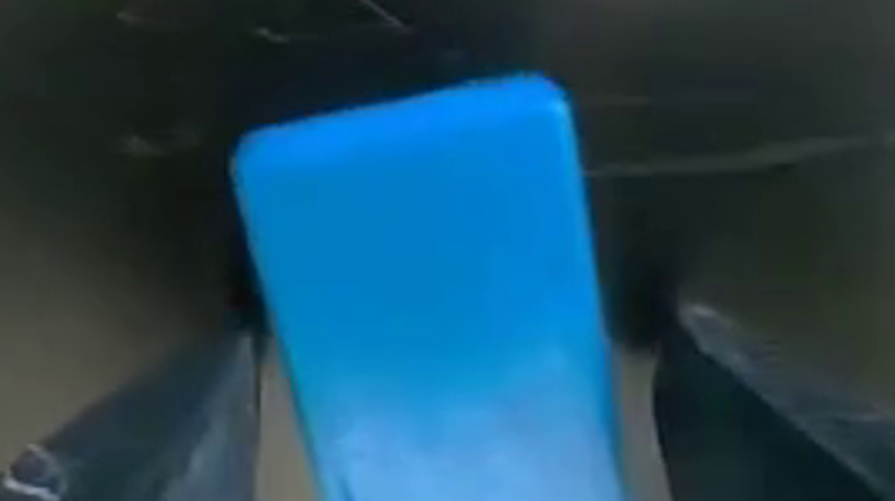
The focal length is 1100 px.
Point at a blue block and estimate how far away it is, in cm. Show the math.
Position in the image: (425, 385)
Edge pixels: (302, 431), (609, 365)
Size in pixels = sqrt((609 - 302)^2 + (431 - 365)^2) = 314 px
Actual size: about 2.9 cm
Depth = focal length * actual size / size in pixels = 1100 * 2.9 / 314 = 10.2 cm
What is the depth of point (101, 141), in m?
0.111
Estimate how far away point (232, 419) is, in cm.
9.0
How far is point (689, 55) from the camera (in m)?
0.108
